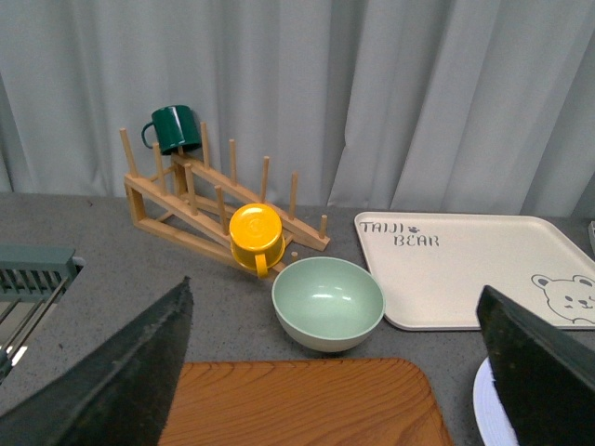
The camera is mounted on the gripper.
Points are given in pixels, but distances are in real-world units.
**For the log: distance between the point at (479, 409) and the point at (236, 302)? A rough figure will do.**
31 centimetres

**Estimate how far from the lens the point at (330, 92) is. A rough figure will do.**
63 centimetres

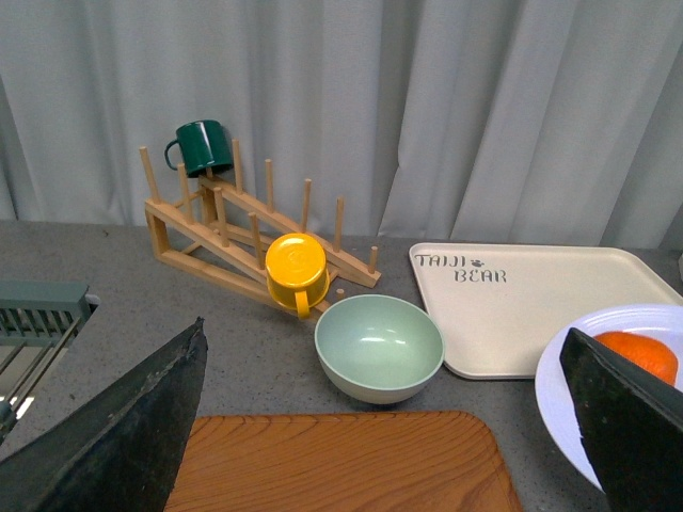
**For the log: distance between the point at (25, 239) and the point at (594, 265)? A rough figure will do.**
94 centimetres

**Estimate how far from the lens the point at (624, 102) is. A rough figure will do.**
61 centimetres

